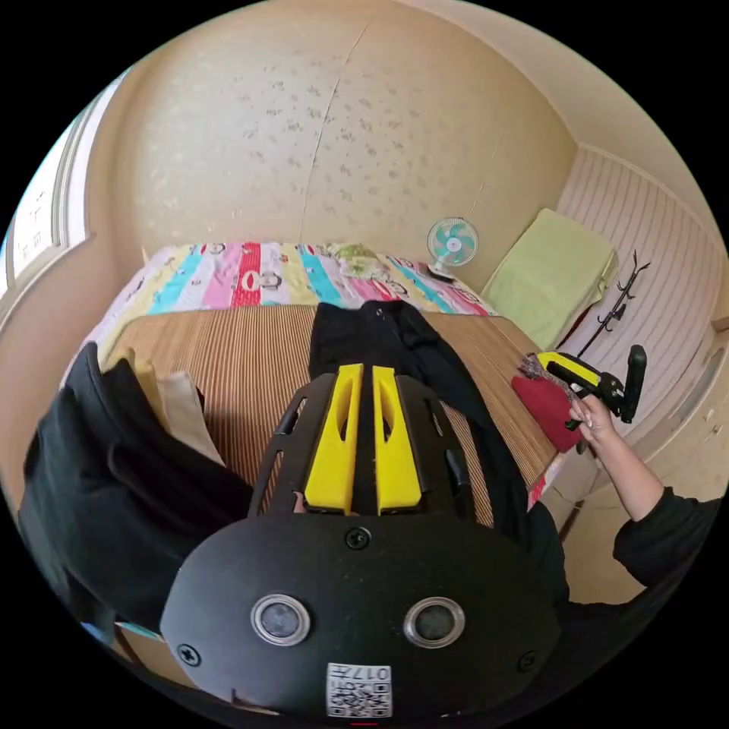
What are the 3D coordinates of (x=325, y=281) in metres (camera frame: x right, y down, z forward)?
(-0.196, -0.406, 0.906)

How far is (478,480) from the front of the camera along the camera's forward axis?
0.416m

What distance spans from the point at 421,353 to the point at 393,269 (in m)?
0.860

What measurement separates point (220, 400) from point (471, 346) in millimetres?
887

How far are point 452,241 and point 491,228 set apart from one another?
2.319ft

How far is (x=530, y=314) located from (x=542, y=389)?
1388mm

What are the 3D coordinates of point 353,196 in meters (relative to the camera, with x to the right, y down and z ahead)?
(-0.095, -1.086, 1.067)

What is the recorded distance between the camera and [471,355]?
792 millimetres

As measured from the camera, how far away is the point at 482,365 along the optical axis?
2.502ft

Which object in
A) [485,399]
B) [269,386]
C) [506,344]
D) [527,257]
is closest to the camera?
[269,386]

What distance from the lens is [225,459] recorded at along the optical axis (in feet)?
1.026

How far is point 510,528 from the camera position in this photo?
0.349 metres

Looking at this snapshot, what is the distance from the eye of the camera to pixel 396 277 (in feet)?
3.839

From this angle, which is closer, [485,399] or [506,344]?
[485,399]

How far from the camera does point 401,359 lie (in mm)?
606

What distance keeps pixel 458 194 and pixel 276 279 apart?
4.794 feet

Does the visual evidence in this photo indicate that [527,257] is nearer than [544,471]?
No

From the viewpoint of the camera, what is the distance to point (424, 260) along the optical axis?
5.107ft

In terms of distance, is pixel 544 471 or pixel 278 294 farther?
pixel 278 294

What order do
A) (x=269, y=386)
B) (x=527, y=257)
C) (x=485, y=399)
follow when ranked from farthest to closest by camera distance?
(x=527, y=257) > (x=485, y=399) > (x=269, y=386)

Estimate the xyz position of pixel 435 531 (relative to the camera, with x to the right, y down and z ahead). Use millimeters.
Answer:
(18, 43, 47)

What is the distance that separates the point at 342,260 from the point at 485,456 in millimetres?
1128

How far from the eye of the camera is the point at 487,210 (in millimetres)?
1328
